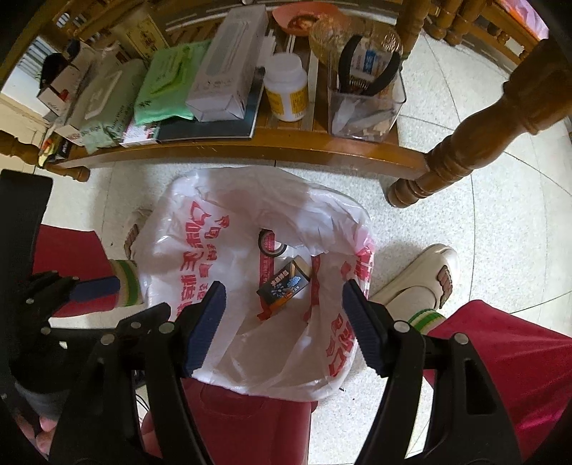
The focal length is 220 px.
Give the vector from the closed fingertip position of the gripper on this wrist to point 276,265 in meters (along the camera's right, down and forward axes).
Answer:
(-0.021, 0.031, 0.282)

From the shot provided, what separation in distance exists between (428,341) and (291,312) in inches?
13.18

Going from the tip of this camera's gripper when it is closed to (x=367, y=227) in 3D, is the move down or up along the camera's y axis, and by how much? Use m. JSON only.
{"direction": "up", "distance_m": 0.038}

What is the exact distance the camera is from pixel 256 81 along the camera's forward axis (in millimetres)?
245

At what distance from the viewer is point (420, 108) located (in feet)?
1.421

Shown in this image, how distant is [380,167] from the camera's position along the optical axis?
0.272 m

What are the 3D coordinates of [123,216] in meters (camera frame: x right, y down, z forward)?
(-0.435, -0.034, 0.470)

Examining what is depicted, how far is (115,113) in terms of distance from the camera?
9.37 inches

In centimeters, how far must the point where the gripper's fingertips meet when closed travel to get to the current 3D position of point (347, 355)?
11.7

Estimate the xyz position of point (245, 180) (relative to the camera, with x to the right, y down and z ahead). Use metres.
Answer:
(-0.039, -0.046, 0.203)

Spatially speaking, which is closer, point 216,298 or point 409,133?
point 216,298

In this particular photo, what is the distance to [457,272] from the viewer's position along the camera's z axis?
1.119 feet

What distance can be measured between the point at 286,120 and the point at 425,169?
0.641 feet

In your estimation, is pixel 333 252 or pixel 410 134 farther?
pixel 410 134

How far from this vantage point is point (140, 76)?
25.5 centimetres

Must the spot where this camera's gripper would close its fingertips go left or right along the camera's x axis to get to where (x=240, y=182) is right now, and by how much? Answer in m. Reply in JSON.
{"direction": "left", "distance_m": 0.045}

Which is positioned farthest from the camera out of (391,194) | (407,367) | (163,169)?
(163,169)

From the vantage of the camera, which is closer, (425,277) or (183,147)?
(183,147)

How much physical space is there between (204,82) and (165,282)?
0.243 m

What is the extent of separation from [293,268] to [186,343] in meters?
0.329

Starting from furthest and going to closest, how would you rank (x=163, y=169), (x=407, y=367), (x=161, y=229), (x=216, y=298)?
(x=163, y=169) → (x=161, y=229) → (x=216, y=298) → (x=407, y=367)

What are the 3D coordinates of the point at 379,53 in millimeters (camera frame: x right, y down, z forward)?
(102, -194, 168)

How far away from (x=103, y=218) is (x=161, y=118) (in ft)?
1.502

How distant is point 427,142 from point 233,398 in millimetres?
655

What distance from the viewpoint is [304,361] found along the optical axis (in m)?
0.232

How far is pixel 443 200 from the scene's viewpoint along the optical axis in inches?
15.92

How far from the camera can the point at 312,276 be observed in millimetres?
391
